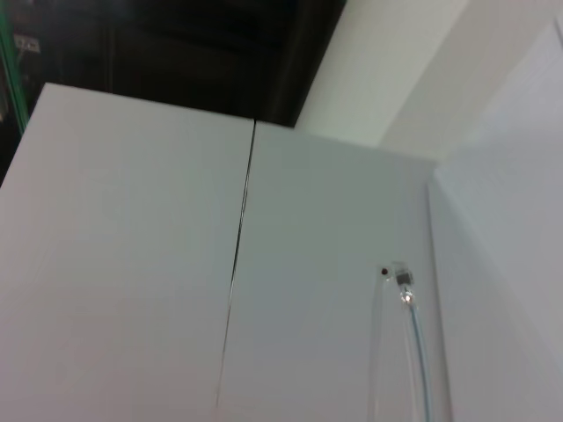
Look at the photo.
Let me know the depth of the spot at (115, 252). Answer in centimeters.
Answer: ~84.4 centimeters.
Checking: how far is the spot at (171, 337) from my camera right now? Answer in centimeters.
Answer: ~79.3 centimeters.
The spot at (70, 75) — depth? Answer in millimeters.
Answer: ~3692 millimeters.
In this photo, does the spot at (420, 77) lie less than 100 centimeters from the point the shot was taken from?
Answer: No.
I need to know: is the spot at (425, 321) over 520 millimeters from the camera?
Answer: Yes.
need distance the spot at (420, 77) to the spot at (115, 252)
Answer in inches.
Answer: ~48.5 inches.
